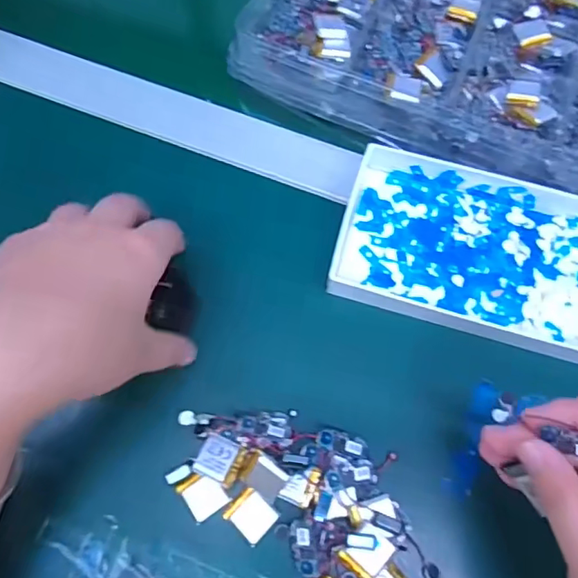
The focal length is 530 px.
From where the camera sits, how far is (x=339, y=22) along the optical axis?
0.35m

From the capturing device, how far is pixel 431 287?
1.065 feet

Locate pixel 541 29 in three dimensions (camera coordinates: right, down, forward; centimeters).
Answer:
(17.9, -18.4, 35.7)

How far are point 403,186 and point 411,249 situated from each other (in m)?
0.05

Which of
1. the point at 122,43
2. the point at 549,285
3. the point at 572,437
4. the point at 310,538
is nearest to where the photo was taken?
the point at 572,437

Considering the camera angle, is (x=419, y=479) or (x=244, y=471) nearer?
(x=244, y=471)

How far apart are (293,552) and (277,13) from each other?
328mm

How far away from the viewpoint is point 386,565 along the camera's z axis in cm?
27.0

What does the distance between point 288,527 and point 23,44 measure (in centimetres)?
43.0

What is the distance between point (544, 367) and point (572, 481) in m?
0.15

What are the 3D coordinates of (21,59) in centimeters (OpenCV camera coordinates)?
(-21.3, -18.4, 42.7)

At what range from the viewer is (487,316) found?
31.8cm

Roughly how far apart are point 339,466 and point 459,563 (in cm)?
10.0

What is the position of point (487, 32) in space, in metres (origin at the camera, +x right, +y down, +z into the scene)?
(0.139, -0.180, 0.356)

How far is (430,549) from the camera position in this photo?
31.5 centimetres

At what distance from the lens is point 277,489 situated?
0.916ft

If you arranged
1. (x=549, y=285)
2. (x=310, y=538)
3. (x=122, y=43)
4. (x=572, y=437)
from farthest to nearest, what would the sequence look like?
1. (x=122, y=43)
2. (x=549, y=285)
3. (x=310, y=538)
4. (x=572, y=437)

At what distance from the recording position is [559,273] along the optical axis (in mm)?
323

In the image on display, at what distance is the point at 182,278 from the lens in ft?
1.08

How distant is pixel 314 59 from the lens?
0.34 m

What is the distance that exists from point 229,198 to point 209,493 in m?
0.18

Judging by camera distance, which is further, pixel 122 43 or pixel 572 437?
pixel 122 43

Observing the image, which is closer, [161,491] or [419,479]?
[161,491]
